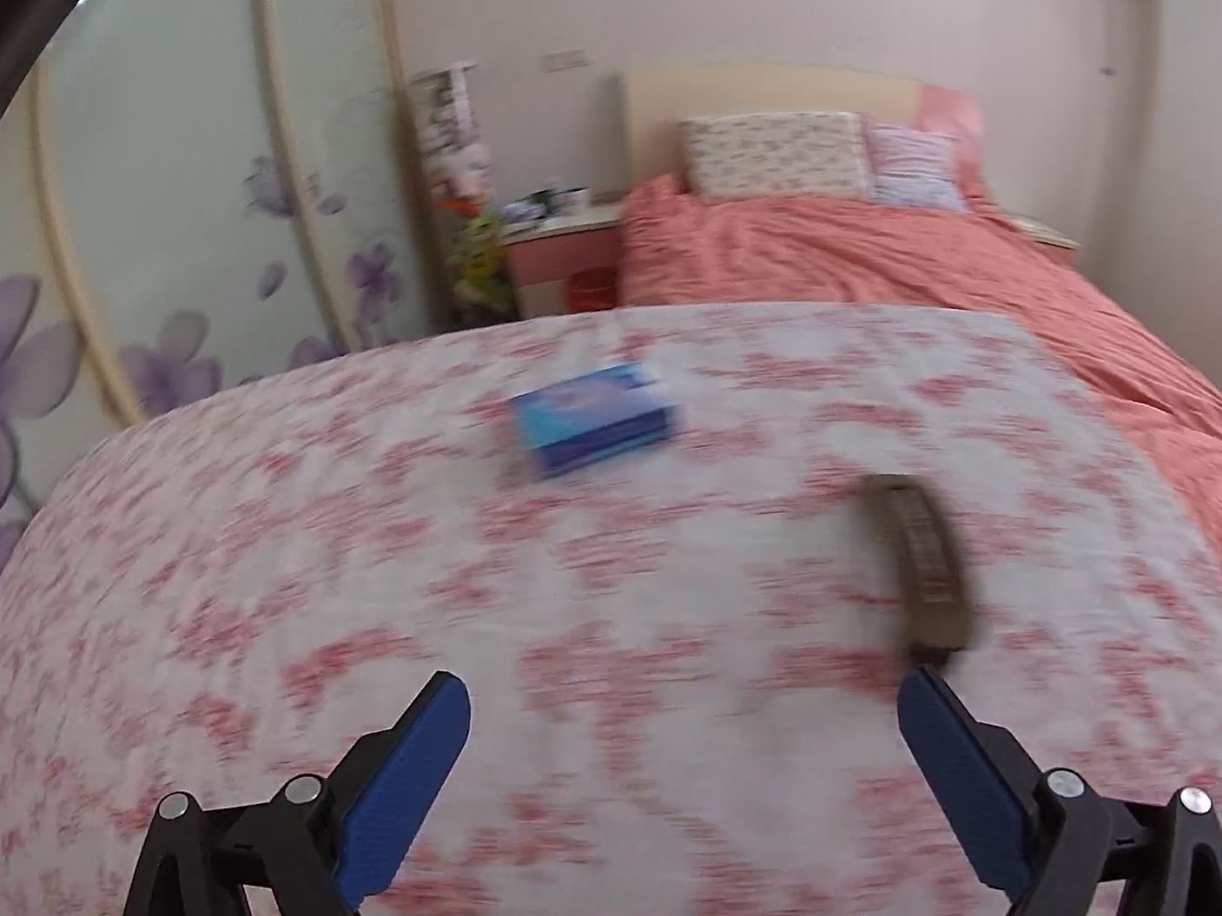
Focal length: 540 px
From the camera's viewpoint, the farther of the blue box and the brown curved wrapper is the blue box.
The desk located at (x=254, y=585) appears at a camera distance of 21.1 cm.
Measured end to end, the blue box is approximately 7.3 cm.
